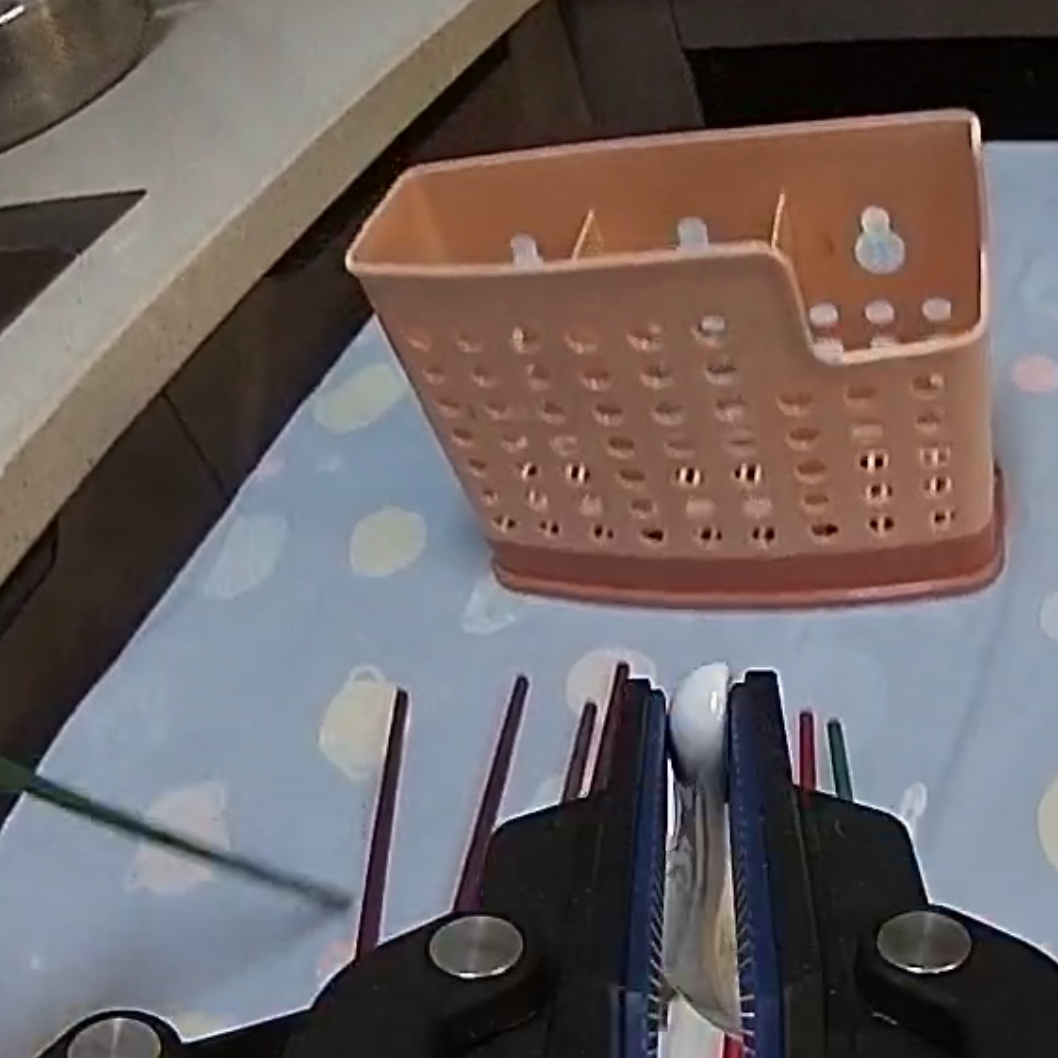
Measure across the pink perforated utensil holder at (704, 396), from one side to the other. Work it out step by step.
Real span ≈ 15.7 cm
Opposite edges: (660, 136), (700, 606)
Span in pixels = √((700 − 660)² + (606 − 136)²) = 472 px
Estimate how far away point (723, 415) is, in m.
0.34
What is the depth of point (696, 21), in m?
0.90
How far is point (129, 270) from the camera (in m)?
0.58
